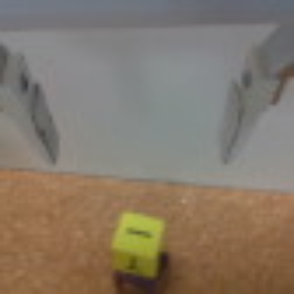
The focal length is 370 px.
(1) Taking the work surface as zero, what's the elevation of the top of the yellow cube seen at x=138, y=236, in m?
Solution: 0.070
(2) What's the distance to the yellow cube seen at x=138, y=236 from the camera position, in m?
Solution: 0.279
